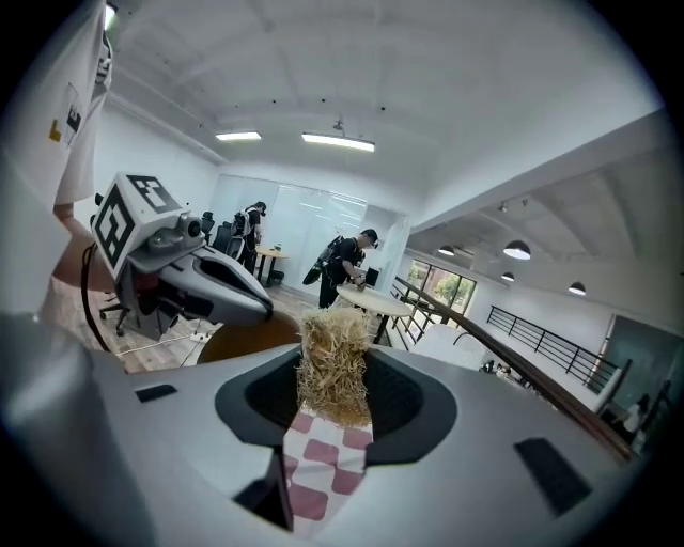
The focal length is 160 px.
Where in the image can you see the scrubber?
(332, 370)

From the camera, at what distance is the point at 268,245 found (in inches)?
150.25

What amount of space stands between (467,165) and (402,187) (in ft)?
6.15

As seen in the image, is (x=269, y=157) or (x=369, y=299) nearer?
(x=369, y=299)

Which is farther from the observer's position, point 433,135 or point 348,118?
point 348,118

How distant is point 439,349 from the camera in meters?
0.29

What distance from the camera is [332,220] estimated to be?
3.60 meters

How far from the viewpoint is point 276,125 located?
2.77 m

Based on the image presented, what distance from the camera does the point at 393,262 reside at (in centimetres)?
345.6

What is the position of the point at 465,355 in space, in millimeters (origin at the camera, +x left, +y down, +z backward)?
(-259, 179, -256)

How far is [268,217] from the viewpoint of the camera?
3.74m

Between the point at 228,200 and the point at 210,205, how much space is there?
737mm

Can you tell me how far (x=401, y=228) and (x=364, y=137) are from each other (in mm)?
2060

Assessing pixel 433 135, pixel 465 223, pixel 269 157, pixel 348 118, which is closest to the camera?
pixel 433 135

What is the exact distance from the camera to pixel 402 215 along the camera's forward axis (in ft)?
11.10

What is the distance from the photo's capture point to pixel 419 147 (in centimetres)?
245.1

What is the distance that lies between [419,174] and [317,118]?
2457 mm

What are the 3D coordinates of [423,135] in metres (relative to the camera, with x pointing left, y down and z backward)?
(-1.453, -2.267, -2.105)
